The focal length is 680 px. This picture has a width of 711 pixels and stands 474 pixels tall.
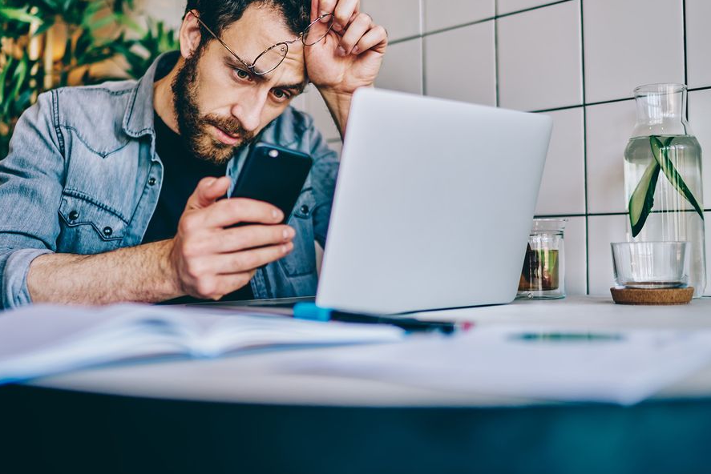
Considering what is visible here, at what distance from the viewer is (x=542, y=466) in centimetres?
35

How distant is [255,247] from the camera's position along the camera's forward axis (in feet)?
2.68

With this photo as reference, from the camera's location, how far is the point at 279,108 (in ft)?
4.63

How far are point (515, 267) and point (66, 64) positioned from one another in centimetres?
167

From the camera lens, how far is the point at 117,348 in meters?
0.42

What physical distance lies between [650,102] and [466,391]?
37.5 inches

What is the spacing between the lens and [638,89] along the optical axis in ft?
3.85

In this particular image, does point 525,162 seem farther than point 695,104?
No

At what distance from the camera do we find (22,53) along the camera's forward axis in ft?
7.61

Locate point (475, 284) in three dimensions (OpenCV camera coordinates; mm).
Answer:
(155, 61, 895)

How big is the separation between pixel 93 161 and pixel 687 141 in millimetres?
1059

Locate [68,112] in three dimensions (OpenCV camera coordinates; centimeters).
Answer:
(-57, -25, 132)

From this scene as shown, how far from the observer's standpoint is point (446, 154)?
747mm

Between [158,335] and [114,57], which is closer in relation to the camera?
[158,335]

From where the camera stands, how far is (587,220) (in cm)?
135

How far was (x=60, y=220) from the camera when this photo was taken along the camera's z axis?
1.27 metres

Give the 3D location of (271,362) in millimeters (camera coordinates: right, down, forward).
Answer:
(-57, 85, 461)

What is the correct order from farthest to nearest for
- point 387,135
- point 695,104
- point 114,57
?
point 114,57 → point 695,104 → point 387,135

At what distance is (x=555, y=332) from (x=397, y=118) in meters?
0.26

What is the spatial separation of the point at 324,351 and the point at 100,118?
1.05 metres

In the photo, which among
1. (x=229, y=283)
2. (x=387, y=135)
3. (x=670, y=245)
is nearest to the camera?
(x=387, y=135)

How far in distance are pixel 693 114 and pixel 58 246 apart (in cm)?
119
